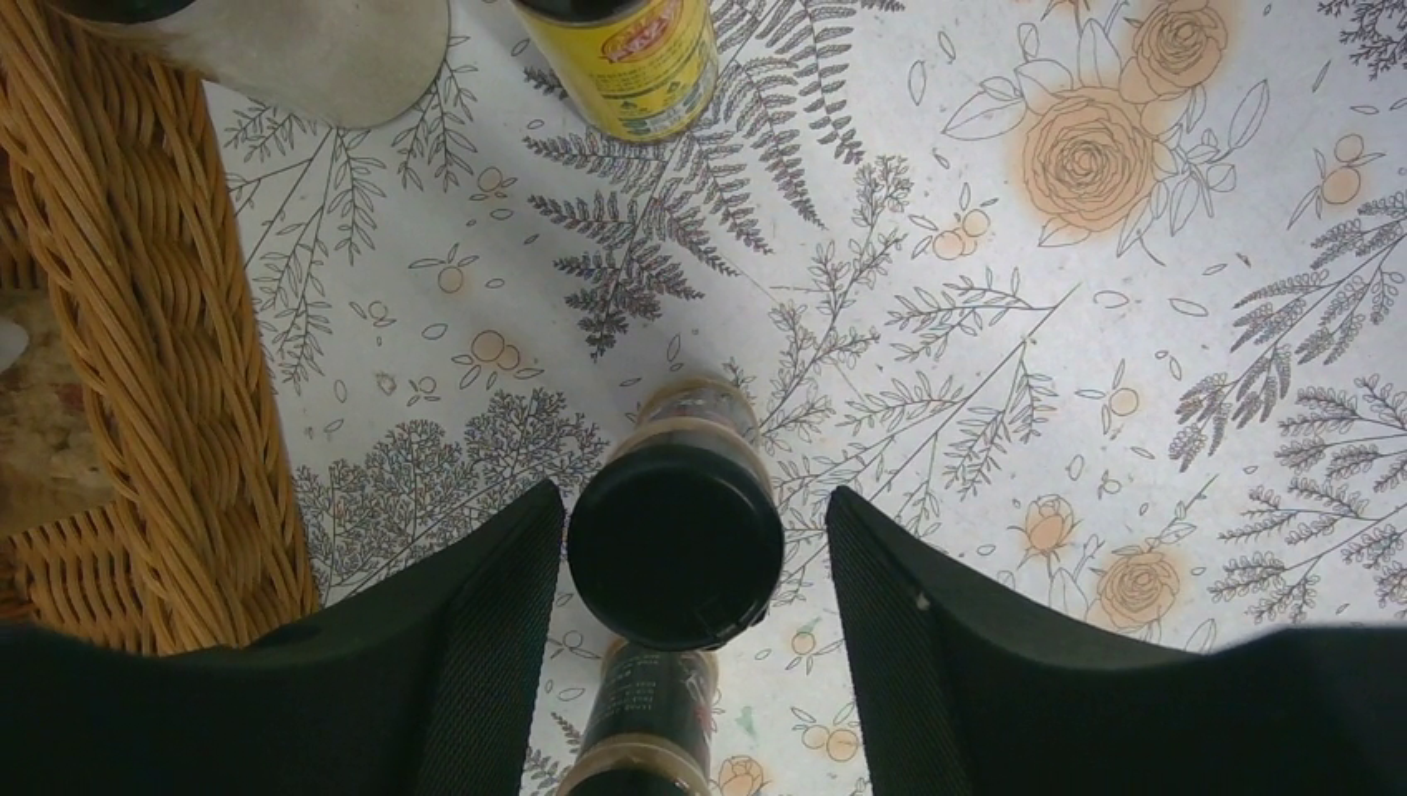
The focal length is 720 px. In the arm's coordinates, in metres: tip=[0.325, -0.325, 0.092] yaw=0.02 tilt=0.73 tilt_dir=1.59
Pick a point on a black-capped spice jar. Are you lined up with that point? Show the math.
Black-capped spice jar: pixel (676, 549)
Spot straight below the gripper: (696, 495)
Error right in the picture ≈ -0.003 m
Error up in the picture ≈ -0.005 m
Picture right, in the arm's axes = (cos(yaw), sin(yaw)) = (cos(0.02), sin(0.02)) = (1.000, 0.020)
Picture up, in the arm's axes = (-sin(yaw), cos(yaw)) = (-0.020, 1.000)
Move = error right · picture right + error up · picture up = -0.003 · (1.000, 0.020) + (-0.005) · (-0.020, 1.000) = (-0.003, -0.005) m
New position = tip + move = (0.325, -0.325) + (-0.003, -0.005) = (0.322, -0.330) m
Distance to move = √((-0.003)² + (-0.005)²) = 0.006 m
Lined up (within 0.02 m)? 0.006 < 0.02, so yes
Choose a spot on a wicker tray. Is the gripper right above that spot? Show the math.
Wicker tray: pixel (151, 332)
Spot straight below the gripper: (696, 495)
Error right in the picture ≈ -0.146 m
Error up in the picture ≈ 0.033 m
Picture right, in the arm's axes = (cos(yaw), sin(yaw)) = (cos(0.02), sin(0.02)) = (1.000, 0.020)
Picture up, in the arm's axes = (-sin(yaw), cos(yaw)) = (-0.020, 1.000)
Move = error right · picture right + error up · picture up = -0.146 · (1.000, 0.020) + 0.033 · (-0.020, 1.000) = (-0.147, 0.030) m
New position = tip + move = (0.325, -0.325) + (-0.147, 0.030) = (0.178, -0.295) m
Distance to move = √((-0.147)² + 0.030²) = 0.150 m
Lined up (within 0.02 m)? 0.150 ≥ 0.02, so no
